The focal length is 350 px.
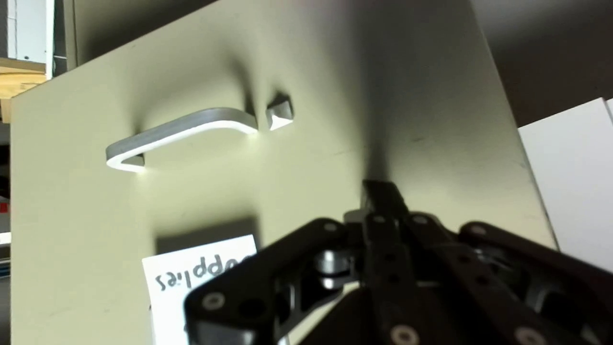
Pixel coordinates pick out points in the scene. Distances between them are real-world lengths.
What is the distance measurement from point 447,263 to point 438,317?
0.02 metres

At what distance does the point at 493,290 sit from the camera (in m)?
0.09

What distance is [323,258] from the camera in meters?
0.12

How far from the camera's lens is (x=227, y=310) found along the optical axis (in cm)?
8.4

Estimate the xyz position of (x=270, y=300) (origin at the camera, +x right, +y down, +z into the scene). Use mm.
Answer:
(-10, 32, 89)

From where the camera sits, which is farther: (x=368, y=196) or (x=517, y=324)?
(x=368, y=196)

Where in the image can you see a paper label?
(176,283)

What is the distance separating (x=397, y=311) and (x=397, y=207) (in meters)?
0.07

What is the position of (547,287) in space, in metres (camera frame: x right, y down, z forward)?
(0.069, 0.033, 0.101)

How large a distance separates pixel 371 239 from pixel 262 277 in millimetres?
36

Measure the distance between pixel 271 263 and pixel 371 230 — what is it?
1.45 inches

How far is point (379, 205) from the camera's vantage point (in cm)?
13.9

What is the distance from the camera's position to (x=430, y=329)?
2.86 inches

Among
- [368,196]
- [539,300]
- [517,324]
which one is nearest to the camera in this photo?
[517,324]

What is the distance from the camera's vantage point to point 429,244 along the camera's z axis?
108 millimetres

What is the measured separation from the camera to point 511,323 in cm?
7.2

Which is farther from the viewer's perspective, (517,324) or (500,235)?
(500,235)

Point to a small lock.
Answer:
(280, 115)

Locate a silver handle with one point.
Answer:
(181, 129)

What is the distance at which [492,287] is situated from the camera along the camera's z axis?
8.6cm
